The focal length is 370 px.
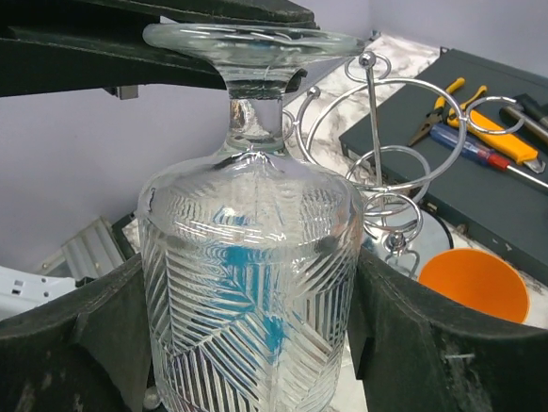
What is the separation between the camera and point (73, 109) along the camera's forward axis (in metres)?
0.589

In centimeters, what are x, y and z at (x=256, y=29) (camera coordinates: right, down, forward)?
(-0.4, -4.3, 9.0)

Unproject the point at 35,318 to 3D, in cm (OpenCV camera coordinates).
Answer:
(-5.2, 2.5, 8.0)

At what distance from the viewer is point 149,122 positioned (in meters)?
0.677

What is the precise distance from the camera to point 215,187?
9.4cm

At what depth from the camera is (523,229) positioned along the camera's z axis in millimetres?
442

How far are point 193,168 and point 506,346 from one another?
8.1 cm

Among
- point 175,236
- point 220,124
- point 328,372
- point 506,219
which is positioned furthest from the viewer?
point 220,124

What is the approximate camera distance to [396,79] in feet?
1.210

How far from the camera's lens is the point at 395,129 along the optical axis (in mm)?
594

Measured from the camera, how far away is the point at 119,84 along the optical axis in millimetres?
111

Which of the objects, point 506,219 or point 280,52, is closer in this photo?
point 280,52

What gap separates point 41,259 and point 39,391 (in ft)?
2.460

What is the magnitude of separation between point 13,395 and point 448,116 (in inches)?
24.17

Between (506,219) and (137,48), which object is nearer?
(137,48)

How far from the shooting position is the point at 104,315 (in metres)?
0.091

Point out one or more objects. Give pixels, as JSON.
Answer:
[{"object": "chrome wire rack", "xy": [383, 156]}, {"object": "orange glass", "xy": [473, 282]}]

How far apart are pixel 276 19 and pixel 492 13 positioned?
70.0cm
